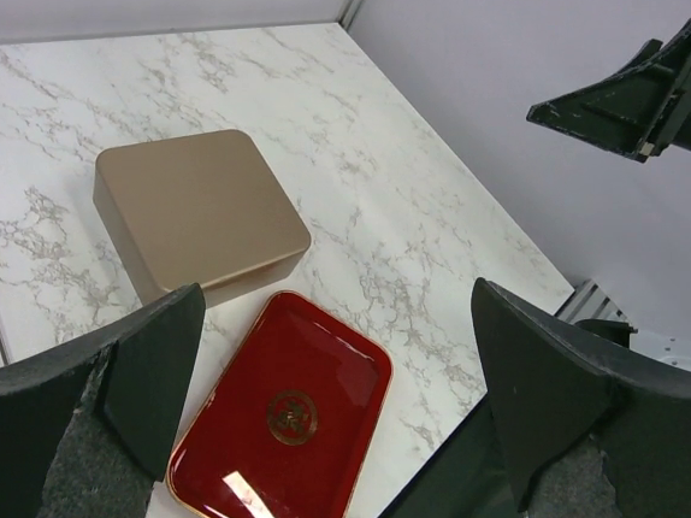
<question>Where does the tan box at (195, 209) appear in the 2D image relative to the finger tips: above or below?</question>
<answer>The tan box at (195, 209) appears above the finger tips in the 2D image.</answer>
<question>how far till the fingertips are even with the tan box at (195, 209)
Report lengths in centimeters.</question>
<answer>25.2 centimeters forward.</answer>
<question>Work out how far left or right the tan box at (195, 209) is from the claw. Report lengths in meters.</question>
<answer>Just about 0.148 meters left.</answer>
